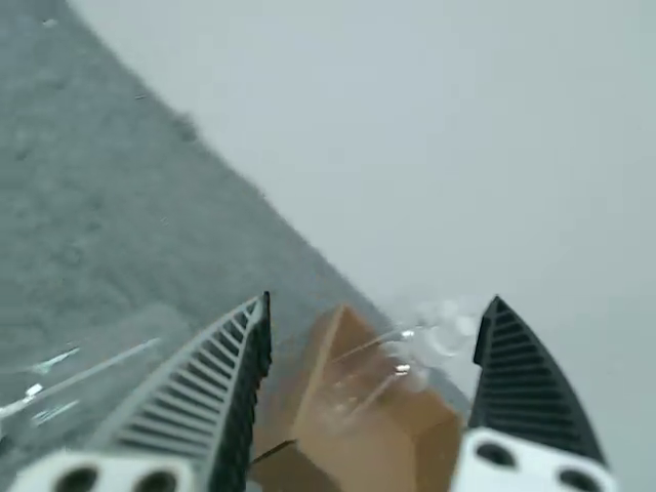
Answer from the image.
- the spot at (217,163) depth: 0.510 meters
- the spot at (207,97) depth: 0.508 meters
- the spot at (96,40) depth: 0.498 meters
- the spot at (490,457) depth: 0.076 meters
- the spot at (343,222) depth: 0.528 meters
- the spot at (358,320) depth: 0.397 meters
